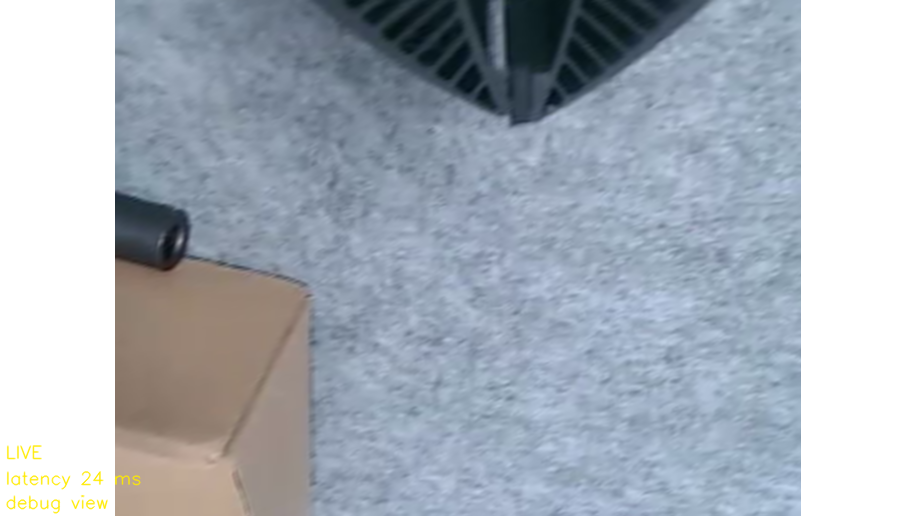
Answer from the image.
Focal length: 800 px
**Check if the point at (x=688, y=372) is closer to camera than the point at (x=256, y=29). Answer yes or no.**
No

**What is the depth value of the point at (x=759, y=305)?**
~21.8 cm

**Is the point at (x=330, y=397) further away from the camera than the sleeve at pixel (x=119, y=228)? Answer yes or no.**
Yes

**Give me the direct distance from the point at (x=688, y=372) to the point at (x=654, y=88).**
~9.1 cm

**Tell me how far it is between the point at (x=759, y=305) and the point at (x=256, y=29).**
~15.0 cm

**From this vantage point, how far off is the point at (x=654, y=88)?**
~18.8 cm

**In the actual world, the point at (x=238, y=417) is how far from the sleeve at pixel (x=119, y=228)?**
~6.7 cm

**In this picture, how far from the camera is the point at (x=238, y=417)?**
~20.4 cm

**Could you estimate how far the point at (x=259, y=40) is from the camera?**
~20.1 cm

